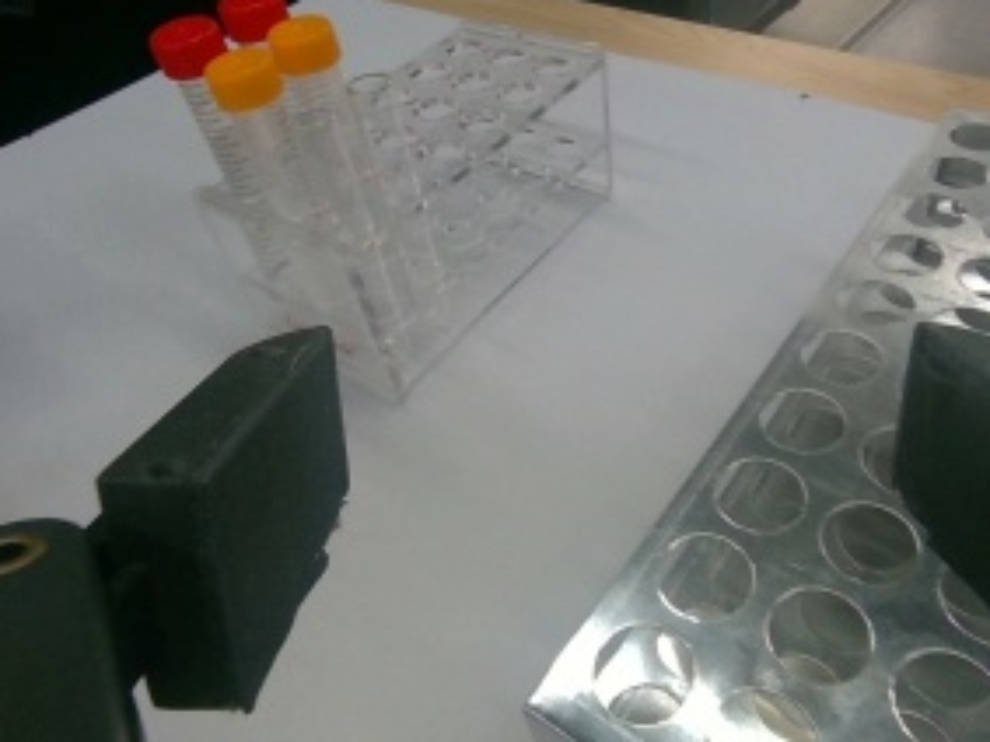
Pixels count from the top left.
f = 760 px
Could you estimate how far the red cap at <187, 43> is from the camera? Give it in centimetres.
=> around 22.8 centimetres
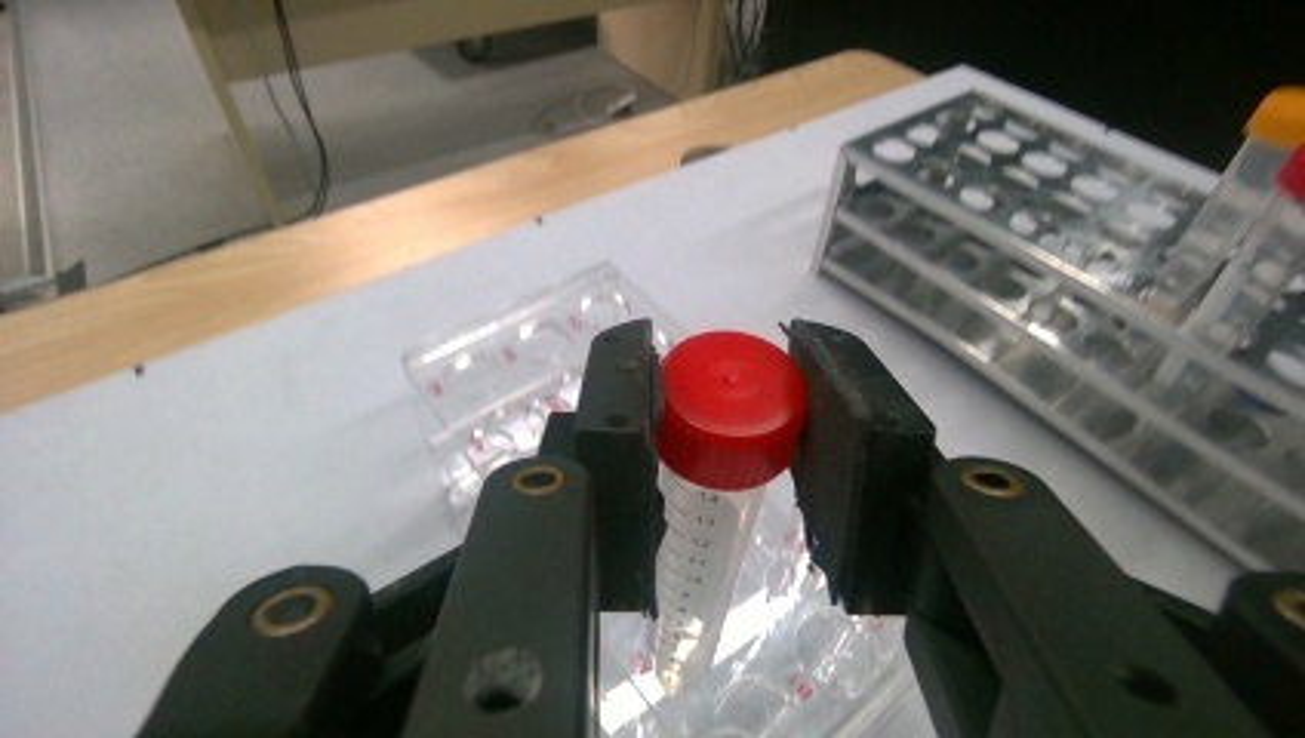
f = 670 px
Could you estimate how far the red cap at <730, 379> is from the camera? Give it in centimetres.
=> around 9.0 centimetres
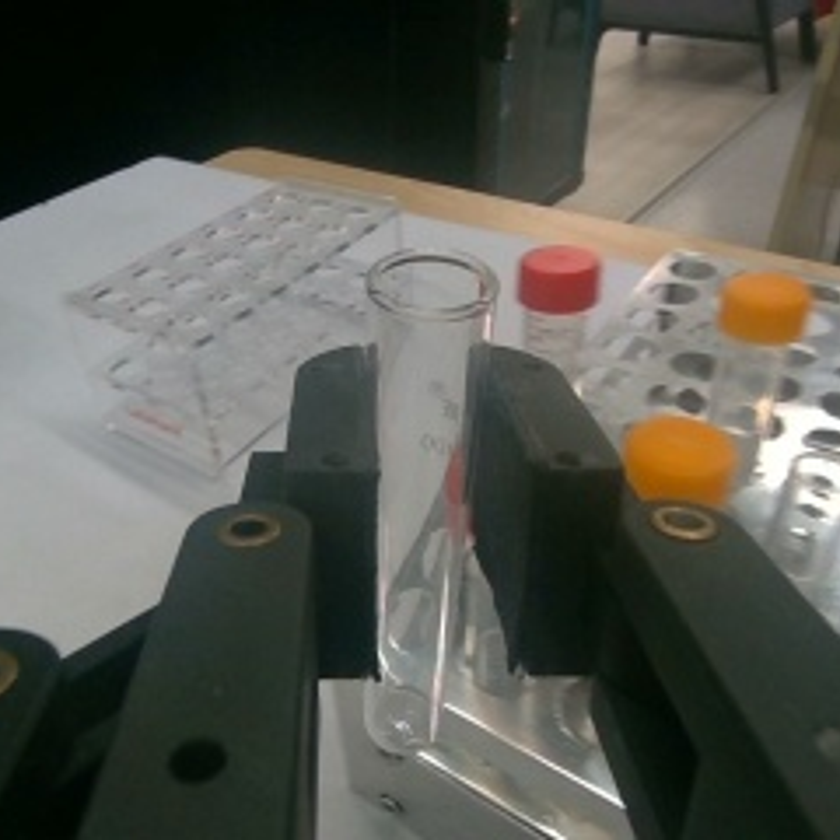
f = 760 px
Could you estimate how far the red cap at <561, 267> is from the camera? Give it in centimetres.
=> around 19.1 centimetres
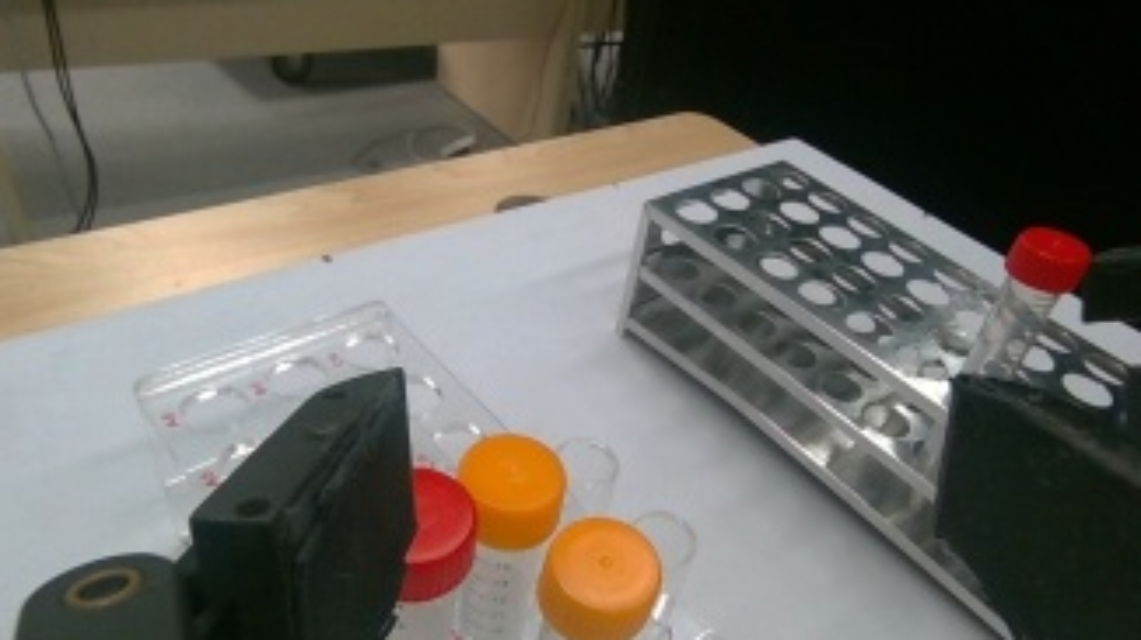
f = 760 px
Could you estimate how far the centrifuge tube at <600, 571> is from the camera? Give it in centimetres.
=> around 13.1 centimetres
